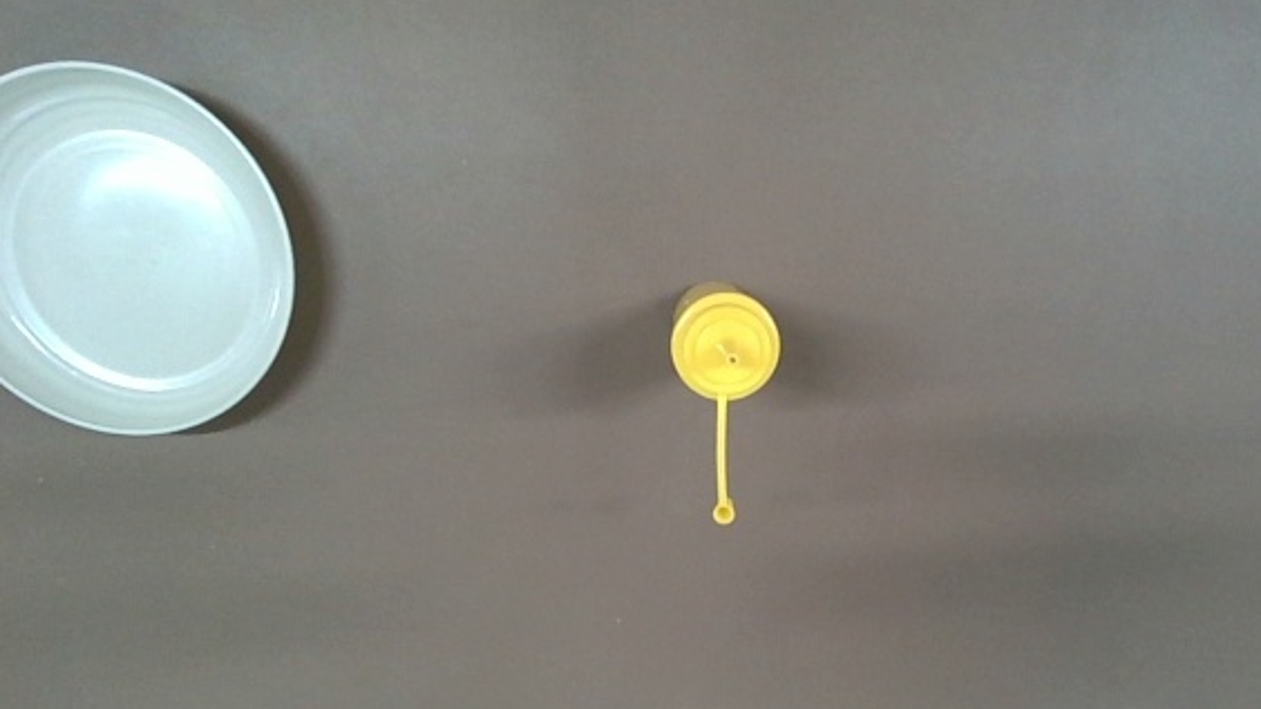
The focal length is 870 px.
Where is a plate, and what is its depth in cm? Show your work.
Location: (146, 251)
Opposite edges: (146, 77), (146, 432)
Apparent size = 432 - 77 = 355 px
Real size: about 19.5 cm
Depth = focal length * real size / apparent size = 870 * 19.5 / 355 = 47.8 cm
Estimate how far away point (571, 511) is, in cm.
54.5
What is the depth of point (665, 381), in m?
0.526
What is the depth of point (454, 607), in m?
0.558
